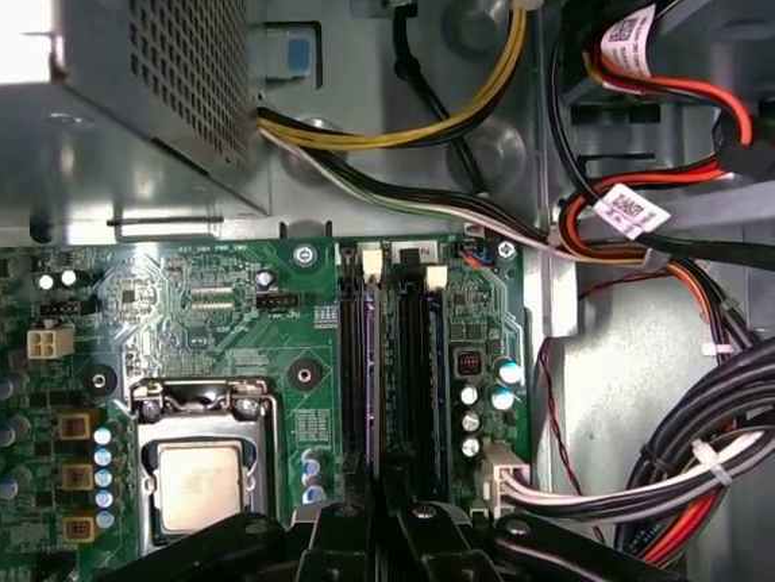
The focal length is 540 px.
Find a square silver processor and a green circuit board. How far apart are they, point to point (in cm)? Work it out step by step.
Square silver processor: pixel (200, 474), depth ≈ 18.7 cm
Green circuit board: pixel (168, 311), depth ≈ 19.4 cm
Offset across the image ≈ 5.9 cm
Depth offset = 19.4 - 18.7 = 0.7 cm
Straight-line distance = √(offset across the image² + depth offset²) = √(5.9² + 0.7²) = 5.9 cm
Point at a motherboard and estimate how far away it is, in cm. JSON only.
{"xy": [116, 399], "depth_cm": 19.4}
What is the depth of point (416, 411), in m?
0.182
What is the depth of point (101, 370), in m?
0.194
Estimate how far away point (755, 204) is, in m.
0.101
